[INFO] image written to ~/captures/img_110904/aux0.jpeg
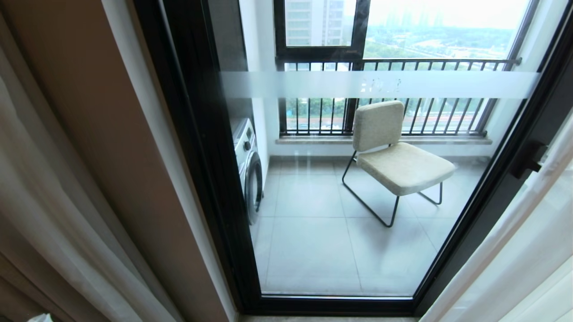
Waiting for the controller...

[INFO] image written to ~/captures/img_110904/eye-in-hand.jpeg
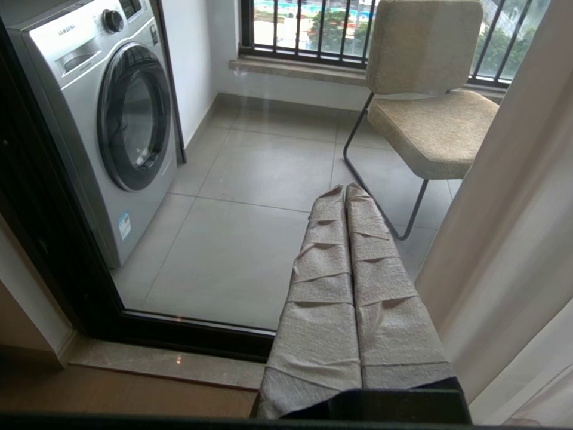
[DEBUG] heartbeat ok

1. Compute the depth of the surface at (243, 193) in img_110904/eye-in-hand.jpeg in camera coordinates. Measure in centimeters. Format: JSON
{"result_cm": 158.5}
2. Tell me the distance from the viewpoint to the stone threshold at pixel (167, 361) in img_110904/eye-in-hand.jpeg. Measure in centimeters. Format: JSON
{"result_cm": 108.1}
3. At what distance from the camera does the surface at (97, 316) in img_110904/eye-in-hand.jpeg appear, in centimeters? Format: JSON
{"result_cm": 109.7}
